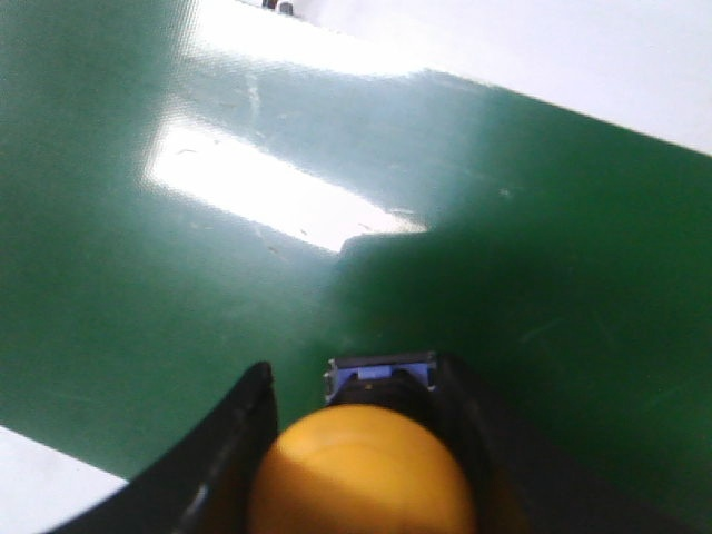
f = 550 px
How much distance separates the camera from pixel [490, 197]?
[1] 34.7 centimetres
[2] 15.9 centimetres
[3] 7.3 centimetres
[2] 15.9 centimetres
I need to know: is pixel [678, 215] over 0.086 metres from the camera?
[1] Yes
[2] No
[1] Yes
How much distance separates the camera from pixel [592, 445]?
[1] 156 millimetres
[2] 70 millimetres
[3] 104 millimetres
[1] 156 millimetres
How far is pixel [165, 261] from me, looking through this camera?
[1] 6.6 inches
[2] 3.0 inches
[1] 6.6 inches
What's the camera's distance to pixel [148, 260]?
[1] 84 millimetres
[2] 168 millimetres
[2] 168 millimetres
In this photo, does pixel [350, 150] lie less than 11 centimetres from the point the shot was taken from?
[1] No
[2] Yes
[1] No
